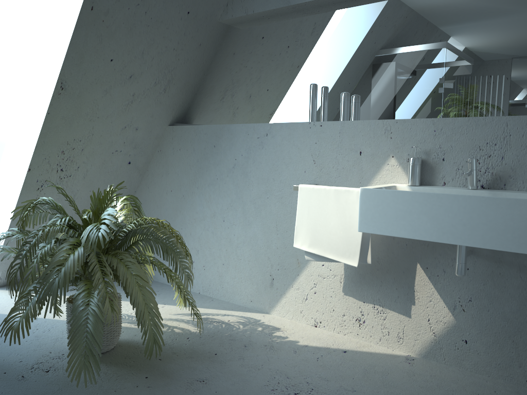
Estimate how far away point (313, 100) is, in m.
2.691
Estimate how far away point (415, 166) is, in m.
2.239
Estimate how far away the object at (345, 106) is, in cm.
258.7
